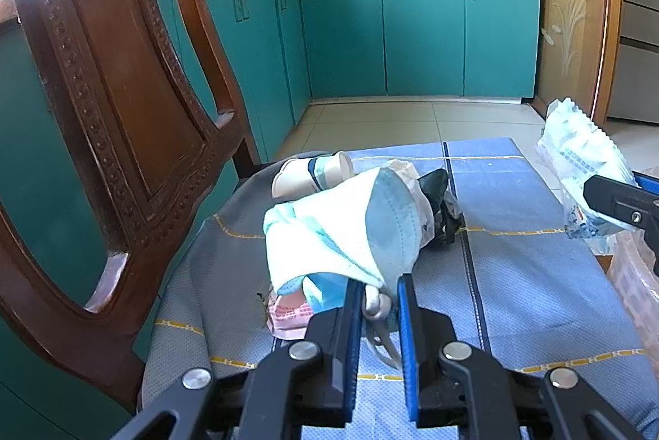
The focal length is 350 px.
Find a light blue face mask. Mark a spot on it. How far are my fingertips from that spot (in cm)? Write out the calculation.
Where the fingertips would meet: at (377, 289), depth ~ 13.1 cm
Light blue face mask: at (358, 229), depth ~ 12.0 cm
Forward = object depth - fingertip depth = 12.0 - 13.1 = -1.1 cm
Right of the fingertips ~ -0.7 cm
Down from the fingertips ~ -2.4 cm
Distance = sqrt(forward**2 + right**2 + down**2) = sqrt((-1.1)**2 + (-0.7)**2 + (-2.4)**2) = 2.7 cm
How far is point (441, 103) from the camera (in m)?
1.853
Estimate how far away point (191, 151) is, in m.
0.321
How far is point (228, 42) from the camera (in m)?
0.905
